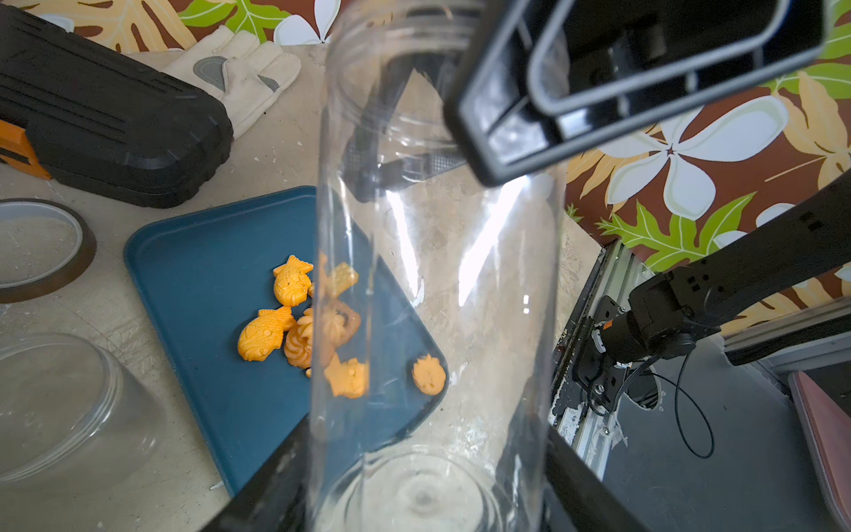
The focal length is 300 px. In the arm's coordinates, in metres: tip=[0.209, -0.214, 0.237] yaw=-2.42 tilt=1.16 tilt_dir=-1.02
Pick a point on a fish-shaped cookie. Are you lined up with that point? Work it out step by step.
Fish-shaped cookie: at (261, 337)
Going straight down, the gripper lands at: (328, 481)
Error right in the image ≈ -0.084 m
Error up in the image ≈ 0.102 m
Image right, in the arm's axes = (cos(yaw), sin(yaw)) = (cos(-2.42), sin(-2.42)) = (-0.751, -0.661)
Image up, in the arm's axes = (-sin(yaw), cos(yaw)) = (0.661, -0.751)
Move = error right × image right + error up × image up = -0.084 × (-0.751, -0.661) + 0.102 × (0.661, -0.751) = (0.131, -0.021) m
Goal = tip + move = (0.209, -0.214) + (0.131, -0.021) = (0.340, -0.235) m
Distance to move = √(0.131² + (-0.021)²) = 0.133 m
Lined up (within 0.02 m)? 0.133 ≥ 0.02, so no
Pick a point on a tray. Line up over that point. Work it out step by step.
Tray: at (202, 259)
Going straight down, the gripper lands at: (328, 481)
Error right in the image ≈ -0.163 m
Error up in the image ≈ 0.174 m
Image right, in the arm's axes = (cos(yaw), sin(yaw)) = (cos(-2.42), sin(-2.42)) = (-0.751, -0.661)
Image up, in the arm's axes = (-sin(yaw), cos(yaw)) = (0.661, -0.751)
Move = error right × image right + error up × image up = -0.163 × (-0.751, -0.661) + 0.174 × (0.661, -0.751) = (0.237, -0.023) m
Goal = tip + move = (0.209, -0.214) + (0.237, -0.023) = (0.446, -0.237) m
Distance to move = √(0.237² + (-0.023)²) = 0.238 m
Lined up before moving (within 0.02 m)? 0.238 ≥ 0.02, so no
